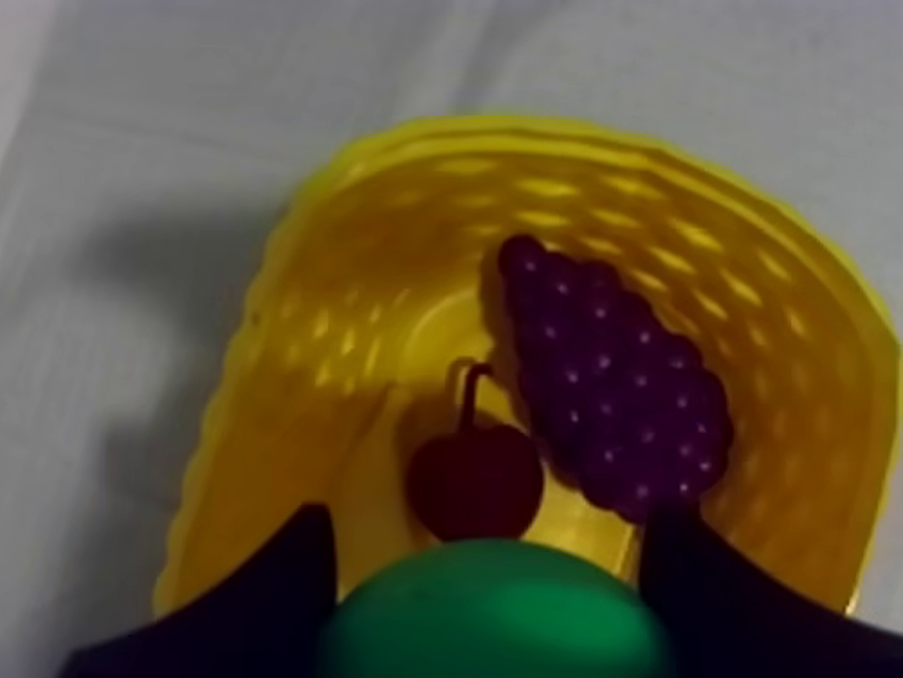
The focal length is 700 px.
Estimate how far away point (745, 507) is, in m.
0.245
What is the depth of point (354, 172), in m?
0.210
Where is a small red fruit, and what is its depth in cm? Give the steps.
Location: (474, 480)
Opposite edges: (439, 438), (540, 507)
Apparent span = sqrt((540 - 439)**2 + (507 - 438)**2) = 122 px
Physical span ~ 4.8 cm
Depth = focal length * physical span / apparent span = 700 * 4.8 / 122 = 27.5 cm
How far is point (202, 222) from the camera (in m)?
0.318
